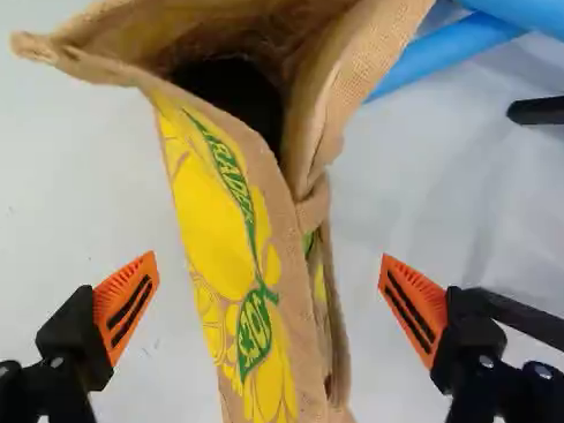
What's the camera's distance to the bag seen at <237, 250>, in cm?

26.9

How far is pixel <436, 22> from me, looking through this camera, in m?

0.452

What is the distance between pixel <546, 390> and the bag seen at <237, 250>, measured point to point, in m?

0.220

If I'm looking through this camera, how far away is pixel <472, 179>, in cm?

51.7

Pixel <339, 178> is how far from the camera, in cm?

46.3

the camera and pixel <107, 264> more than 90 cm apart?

No

